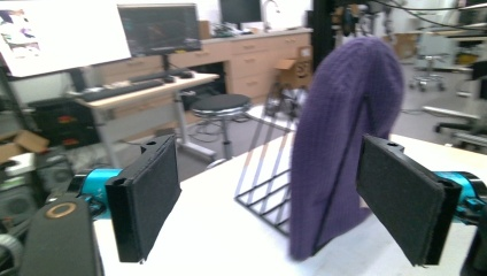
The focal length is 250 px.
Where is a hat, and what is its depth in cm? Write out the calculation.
Position in the image: (346, 143)
Edge pixels: (307, 258), (372, 39)
Span in pixels = √((372 - 307)² + (258 - 39)²) = 228 px
True span ≈ 25.7 cm
Depth = focal length · true span / span in pixels = 250 · 25.7 / 228 = 28.2 cm
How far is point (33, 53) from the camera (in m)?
1.27
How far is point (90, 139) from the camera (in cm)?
249.6
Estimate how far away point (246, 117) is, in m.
2.80
